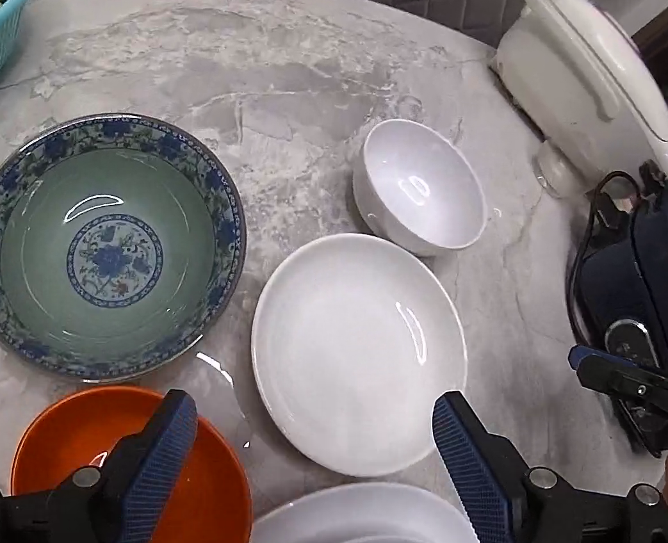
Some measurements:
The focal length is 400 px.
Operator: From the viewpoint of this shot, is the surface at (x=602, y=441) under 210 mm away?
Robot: No.
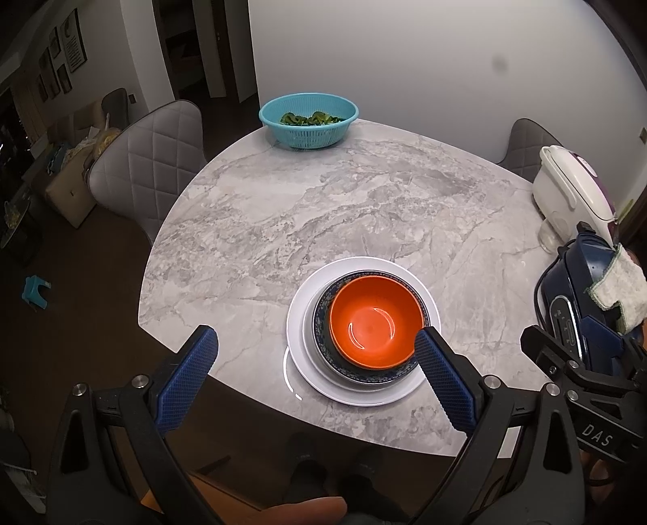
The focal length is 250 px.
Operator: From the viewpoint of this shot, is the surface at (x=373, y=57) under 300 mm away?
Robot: No.
